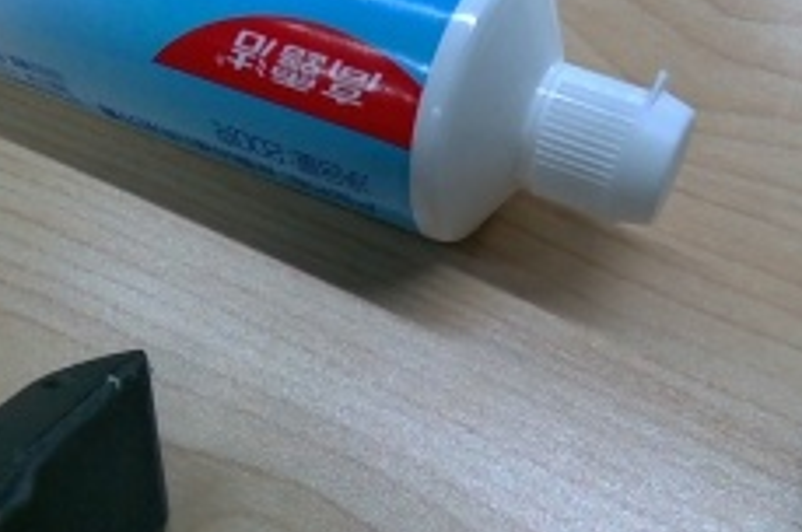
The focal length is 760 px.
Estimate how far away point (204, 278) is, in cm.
11.3
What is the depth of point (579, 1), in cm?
13.9
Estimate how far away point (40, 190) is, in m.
0.121
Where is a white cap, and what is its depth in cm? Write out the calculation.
Position in the image: (607, 127)
Endpoints: (532, 136), (685, 153)
Size in pixels = √((685 − 532)² + (153 − 136)²) = 154 px
Physical size ≈ 1.8 cm
Distance from the camera = focal length × physical size / size in pixels = 760 × 1.8 / 154 = 8.9 cm
